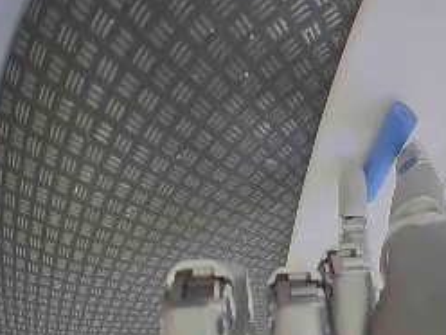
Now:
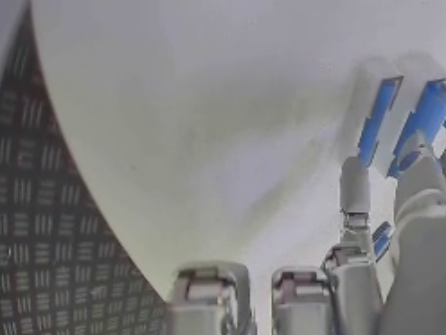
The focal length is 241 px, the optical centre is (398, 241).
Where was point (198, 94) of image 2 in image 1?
[404, 87]
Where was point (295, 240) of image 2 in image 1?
[382, 220]
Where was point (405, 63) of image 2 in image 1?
out of view
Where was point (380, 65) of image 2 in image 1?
out of view
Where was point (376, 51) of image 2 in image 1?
out of view
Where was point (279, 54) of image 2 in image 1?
[443, 90]
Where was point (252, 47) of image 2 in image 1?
[436, 79]
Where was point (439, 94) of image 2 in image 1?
out of view
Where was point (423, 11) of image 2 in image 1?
out of view
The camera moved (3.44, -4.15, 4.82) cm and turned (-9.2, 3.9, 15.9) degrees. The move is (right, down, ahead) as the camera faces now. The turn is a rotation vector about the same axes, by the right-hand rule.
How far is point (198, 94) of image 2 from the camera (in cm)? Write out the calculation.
Match in image 1: (404, 87)
Lens distortion: too large to triangulate
Depth by eye ~ 5.0 cm
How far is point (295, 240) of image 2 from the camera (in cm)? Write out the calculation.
Match in image 1: (382, 220)
Lens distortion: too large to triangulate
Depth by eye ~ 16.0 cm
